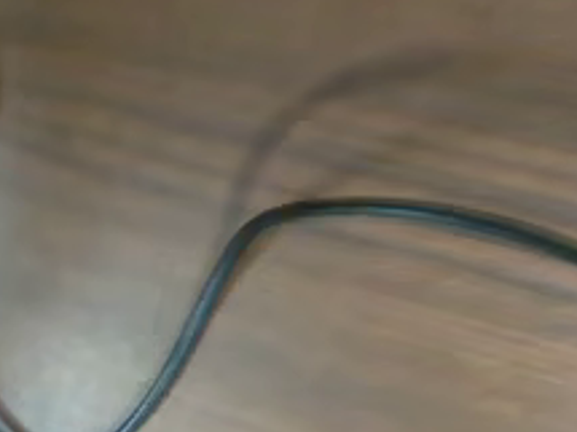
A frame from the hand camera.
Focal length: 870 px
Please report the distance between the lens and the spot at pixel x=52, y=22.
About 11 in from the camera.
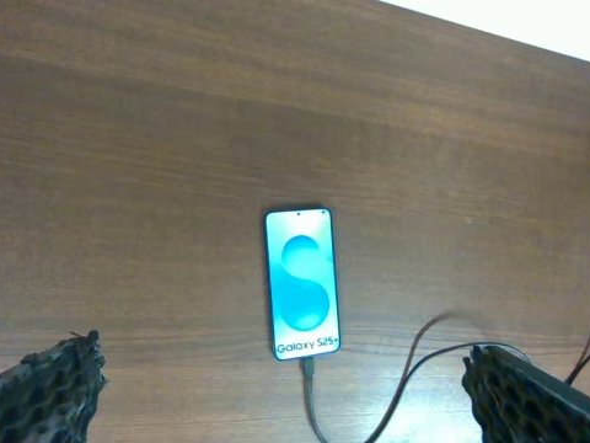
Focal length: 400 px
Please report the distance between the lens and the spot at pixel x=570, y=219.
About 22 in from the camera.
